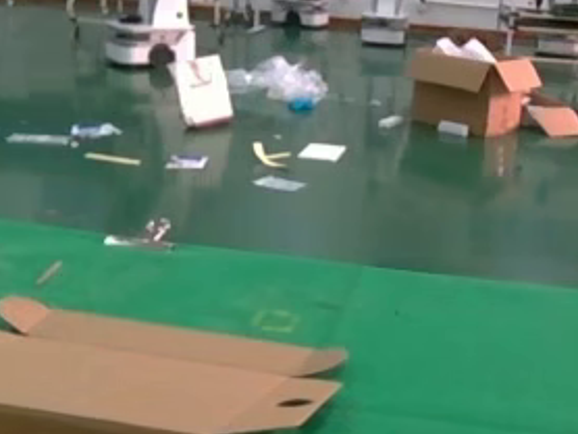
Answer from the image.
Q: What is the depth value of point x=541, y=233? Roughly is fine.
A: 317 cm
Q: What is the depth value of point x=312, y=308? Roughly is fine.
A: 79 cm
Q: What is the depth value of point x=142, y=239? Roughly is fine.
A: 94 cm
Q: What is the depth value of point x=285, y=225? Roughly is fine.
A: 321 cm
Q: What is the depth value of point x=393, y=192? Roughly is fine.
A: 360 cm
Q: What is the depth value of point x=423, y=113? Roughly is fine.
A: 450 cm
